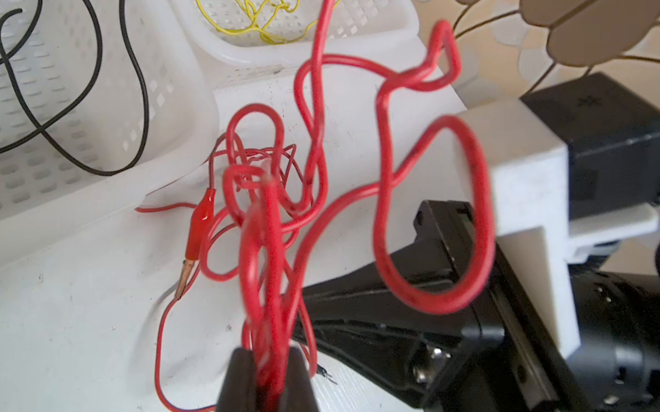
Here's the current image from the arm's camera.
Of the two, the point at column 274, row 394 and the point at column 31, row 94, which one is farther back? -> The point at column 31, row 94
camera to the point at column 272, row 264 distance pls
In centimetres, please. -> Around 8.4 cm
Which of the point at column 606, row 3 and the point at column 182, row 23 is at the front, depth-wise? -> The point at column 182, row 23
